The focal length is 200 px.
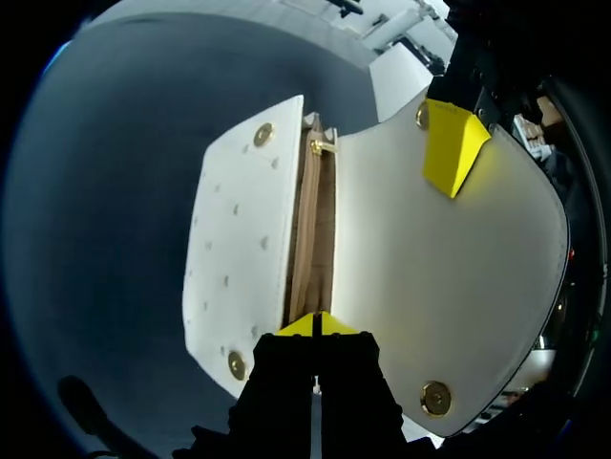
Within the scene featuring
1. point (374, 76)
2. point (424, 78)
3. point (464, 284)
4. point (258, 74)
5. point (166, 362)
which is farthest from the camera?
point (374, 76)

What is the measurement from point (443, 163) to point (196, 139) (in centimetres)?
25.4

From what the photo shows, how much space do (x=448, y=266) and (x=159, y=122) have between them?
1.036 ft

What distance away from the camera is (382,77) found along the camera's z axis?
0.398 m

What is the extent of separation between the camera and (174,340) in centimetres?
16.0

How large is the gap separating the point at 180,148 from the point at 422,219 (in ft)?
0.832

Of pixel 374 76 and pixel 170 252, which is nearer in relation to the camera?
pixel 170 252

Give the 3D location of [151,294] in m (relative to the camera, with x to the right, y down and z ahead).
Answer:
(-0.174, 0.060, 0.155)

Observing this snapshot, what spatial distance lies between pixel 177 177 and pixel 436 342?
0.883 ft

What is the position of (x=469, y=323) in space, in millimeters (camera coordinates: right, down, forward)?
(67, 38, 64)

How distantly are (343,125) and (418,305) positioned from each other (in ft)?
1.132

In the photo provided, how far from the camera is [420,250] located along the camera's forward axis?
0.094 metres

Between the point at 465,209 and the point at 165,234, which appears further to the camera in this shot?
the point at 165,234

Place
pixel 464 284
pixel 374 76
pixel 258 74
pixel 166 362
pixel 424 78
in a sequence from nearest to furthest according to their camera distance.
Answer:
pixel 464 284 < pixel 166 362 < pixel 258 74 < pixel 424 78 < pixel 374 76

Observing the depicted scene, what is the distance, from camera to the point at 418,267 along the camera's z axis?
0.093 meters

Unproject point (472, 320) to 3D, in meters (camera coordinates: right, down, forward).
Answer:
(0.068, 0.036, 0.063)

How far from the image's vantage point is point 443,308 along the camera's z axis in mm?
77

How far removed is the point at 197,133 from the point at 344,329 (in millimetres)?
261

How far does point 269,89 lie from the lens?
0.849ft

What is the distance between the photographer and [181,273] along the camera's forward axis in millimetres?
179

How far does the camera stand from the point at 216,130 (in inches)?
8.31

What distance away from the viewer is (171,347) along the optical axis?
0.156 metres

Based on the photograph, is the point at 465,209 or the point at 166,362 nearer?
the point at 465,209
